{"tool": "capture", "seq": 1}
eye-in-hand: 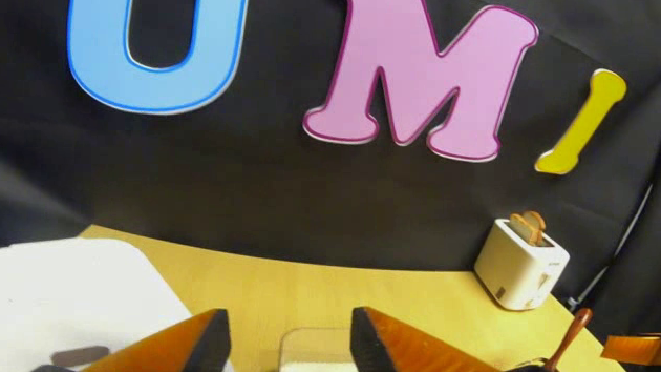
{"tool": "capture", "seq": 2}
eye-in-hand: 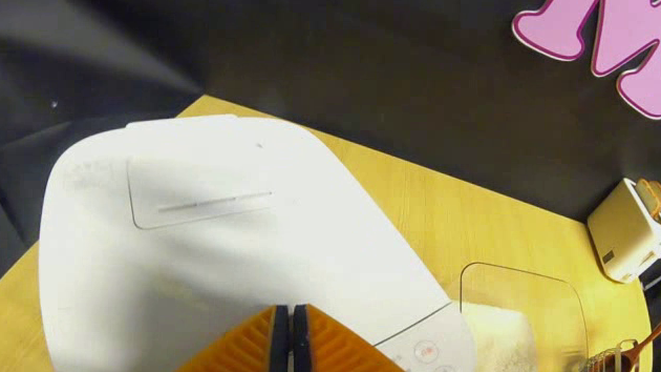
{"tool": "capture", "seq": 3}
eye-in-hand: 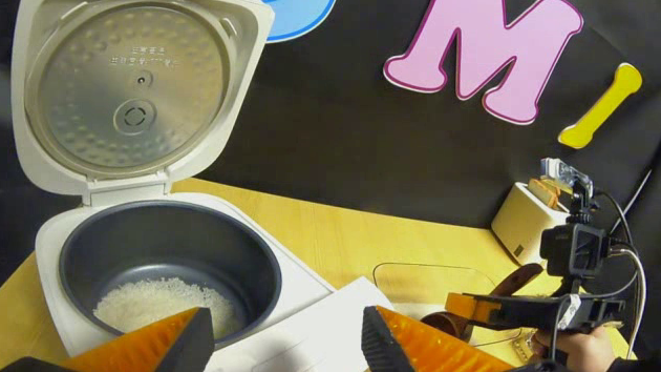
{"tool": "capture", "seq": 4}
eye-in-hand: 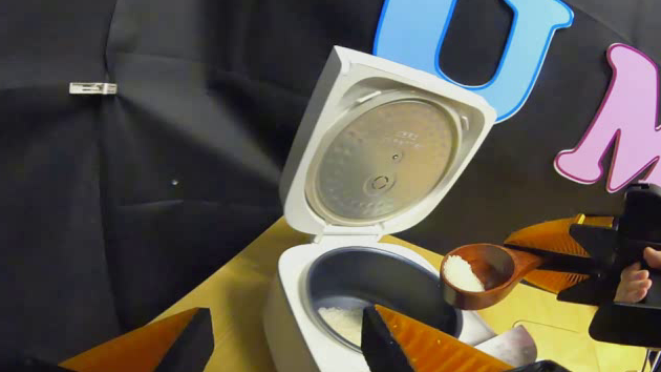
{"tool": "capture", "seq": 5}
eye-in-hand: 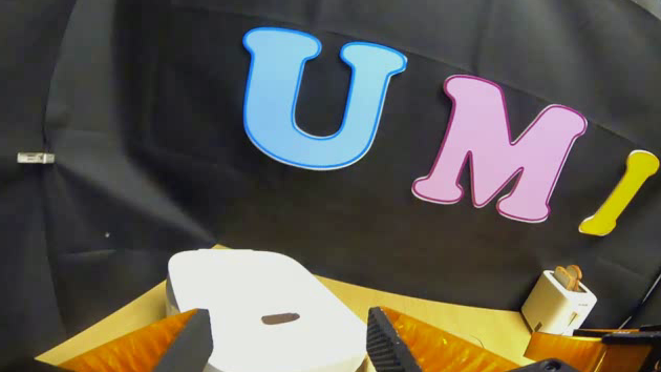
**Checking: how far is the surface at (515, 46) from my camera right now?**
around 57 centimetres

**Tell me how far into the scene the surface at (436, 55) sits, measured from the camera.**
around 60 centimetres

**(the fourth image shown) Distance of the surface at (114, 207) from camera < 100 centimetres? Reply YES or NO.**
YES

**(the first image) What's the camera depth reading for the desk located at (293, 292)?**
around 62 centimetres

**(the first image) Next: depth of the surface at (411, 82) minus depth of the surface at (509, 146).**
around -8 centimetres

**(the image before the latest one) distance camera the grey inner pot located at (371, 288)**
around 48 centimetres

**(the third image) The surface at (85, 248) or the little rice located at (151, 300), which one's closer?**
the surface at (85, 248)

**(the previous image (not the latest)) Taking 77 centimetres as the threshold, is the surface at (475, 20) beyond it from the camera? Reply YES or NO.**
NO

